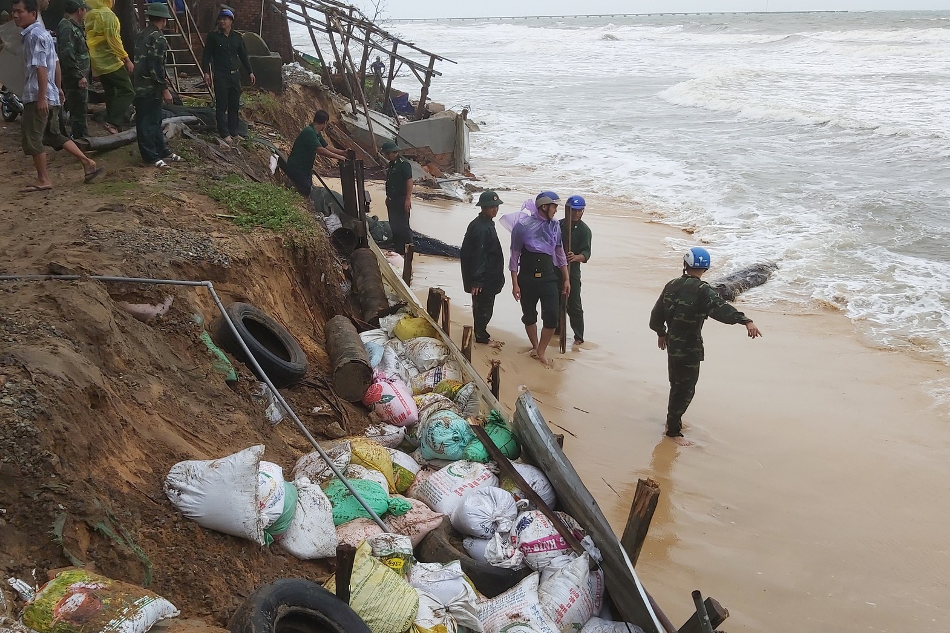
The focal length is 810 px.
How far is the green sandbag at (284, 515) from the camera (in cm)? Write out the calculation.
Edge pixels: (293, 483), (267, 545)
Physical span ≈ 34.2 cm
Span in the image = √((293 - 267)² + (545 - 483)²) = 67 px
Distance from the camera = focal length · physical span / span in the image = 810 · 34.2 / 67 = 413.5 cm
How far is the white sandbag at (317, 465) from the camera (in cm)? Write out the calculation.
Edge pixels: (292, 476), (351, 452)
Physical span ≈ 38.2 cm
Span in the image = √((351 - 292)² + (476 - 452)²) = 64 px
Distance from the camera = focal length · physical span / span in the image = 810 · 38.2 / 64 = 483.5 cm
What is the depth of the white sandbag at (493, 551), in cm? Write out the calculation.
Edge pixels: (466, 551), (521, 551)
Physical span ≈ 30.7 cm
Span in the image = 521 - 466 = 55 px
Distance from the camera = focal length · physical span / span in the image = 810 · 30.7 / 55 = 452.1 cm
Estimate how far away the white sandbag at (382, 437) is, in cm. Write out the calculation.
Edge pixels: (364, 430), (404, 438)
Physical span ≈ 28.7 cm
Span in the image = √((404 - 364)² + (438 - 430)²) = 41 px
Distance from the camera = focal length · physical span / span in the image = 810 · 28.7 / 41 = 567.0 cm
